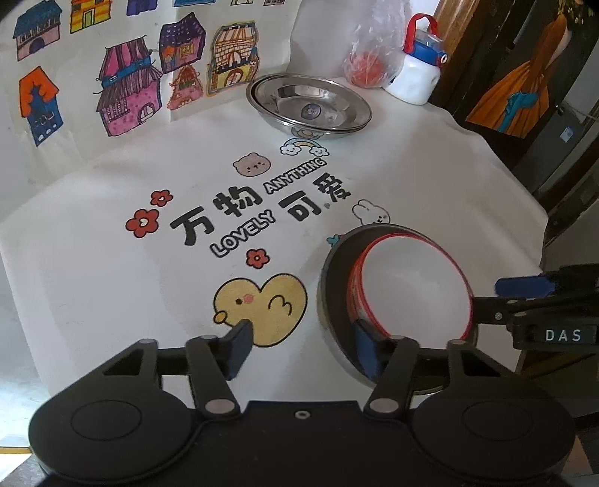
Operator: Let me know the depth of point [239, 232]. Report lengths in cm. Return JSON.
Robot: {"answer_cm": 23.5}
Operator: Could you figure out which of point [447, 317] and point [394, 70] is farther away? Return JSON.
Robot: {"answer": "point [394, 70]"}
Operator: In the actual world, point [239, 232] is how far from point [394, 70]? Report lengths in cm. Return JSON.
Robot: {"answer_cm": 44.0}
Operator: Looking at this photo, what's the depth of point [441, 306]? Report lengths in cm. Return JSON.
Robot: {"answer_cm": 17.2}
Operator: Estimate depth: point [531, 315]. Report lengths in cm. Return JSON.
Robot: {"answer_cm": 11.1}
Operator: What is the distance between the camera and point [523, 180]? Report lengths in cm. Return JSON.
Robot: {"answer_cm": 139.7}
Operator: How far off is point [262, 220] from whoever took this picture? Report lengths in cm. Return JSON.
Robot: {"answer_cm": 24.7}
